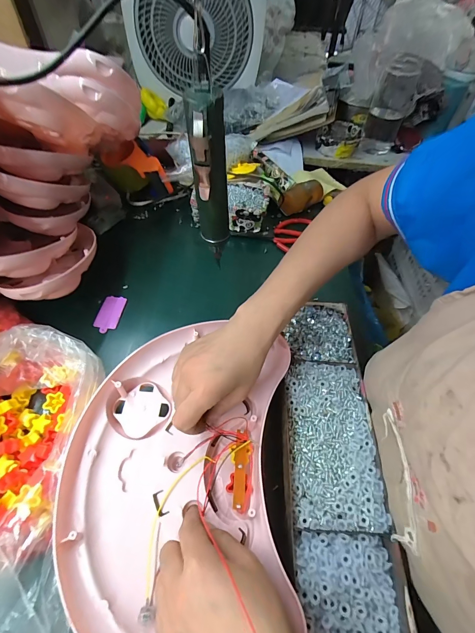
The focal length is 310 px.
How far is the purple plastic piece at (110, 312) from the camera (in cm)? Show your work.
Edge pixels: (116, 297), (101, 333)
Actual size across the view ≈ 6.3 cm
Size in pixels = √((116 - 101)² + (333 - 297)²) = 39 px
Depth = focal length · actual size / size in pixels = 310 · 6.3 / 39 = 50.1 cm
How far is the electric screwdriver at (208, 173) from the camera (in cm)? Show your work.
Edge pixels: (208, 83), (218, 262)
Actual size across the view ≈ 21.7 cm
Size in pixels = √((218 - 208)² + (262 - 83)²) = 179 px
Depth = focal length · actual size / size in pixels = 310 · 21.7 / 179 = 37.6 cm
